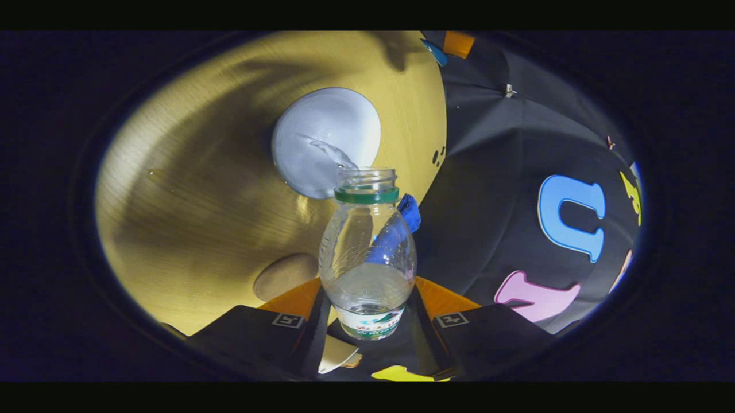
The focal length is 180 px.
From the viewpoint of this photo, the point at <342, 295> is 9.6cm away.
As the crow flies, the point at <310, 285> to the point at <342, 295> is 3.5cm.
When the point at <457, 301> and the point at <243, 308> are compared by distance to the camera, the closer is the point at <243, 308>.
